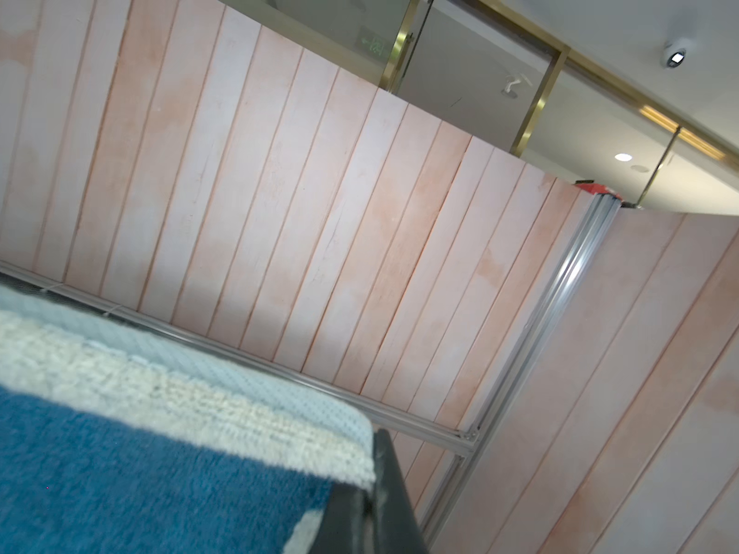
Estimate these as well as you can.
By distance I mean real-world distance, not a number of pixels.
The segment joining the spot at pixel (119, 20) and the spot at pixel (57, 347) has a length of 710 mm.
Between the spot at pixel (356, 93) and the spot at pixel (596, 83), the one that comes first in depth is the spot at pixel (356, 93).
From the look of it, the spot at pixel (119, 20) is 514 mm from the camera.
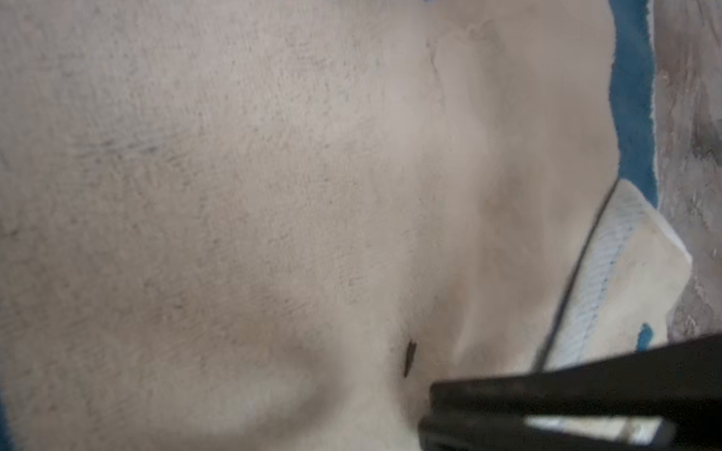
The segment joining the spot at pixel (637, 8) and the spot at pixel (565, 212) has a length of 131 mm.
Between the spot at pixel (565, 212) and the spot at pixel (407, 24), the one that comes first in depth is the spot at pixel (407, 24).
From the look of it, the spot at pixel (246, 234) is 102 mm from the camera.
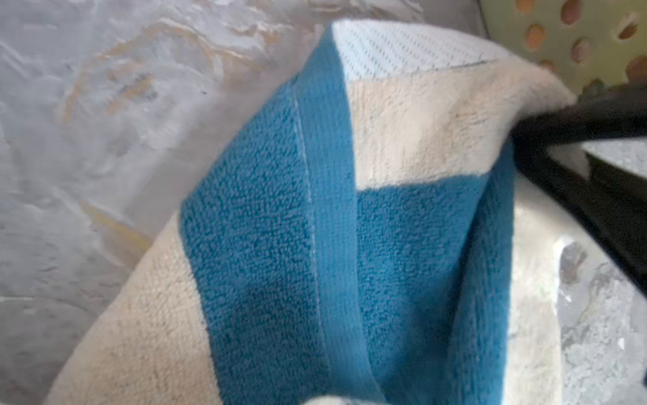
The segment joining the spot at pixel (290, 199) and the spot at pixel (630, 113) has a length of 98 mm.
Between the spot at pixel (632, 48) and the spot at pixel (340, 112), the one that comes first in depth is the spot at pixel (340, 112).
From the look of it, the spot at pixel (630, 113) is 115 mm from the camera.
